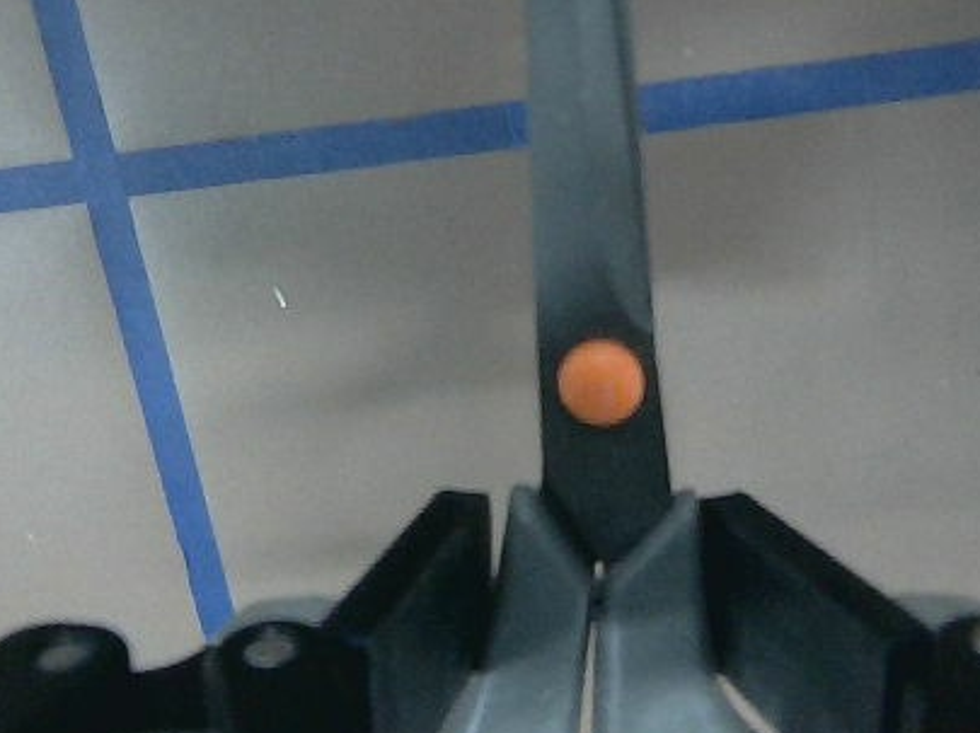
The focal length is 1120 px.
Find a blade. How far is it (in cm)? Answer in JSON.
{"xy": [603, 475], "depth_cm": 13.7}
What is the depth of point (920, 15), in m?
0.223
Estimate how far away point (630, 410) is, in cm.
13.6
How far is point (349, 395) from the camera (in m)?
0.257
